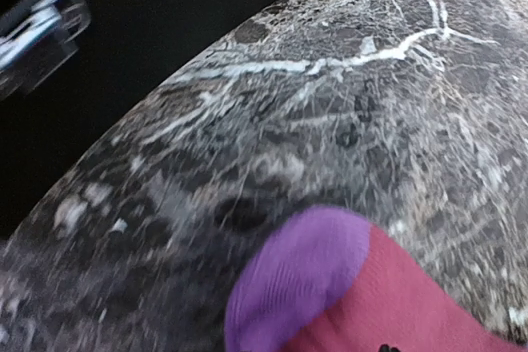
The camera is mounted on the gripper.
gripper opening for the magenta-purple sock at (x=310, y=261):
0.033 m
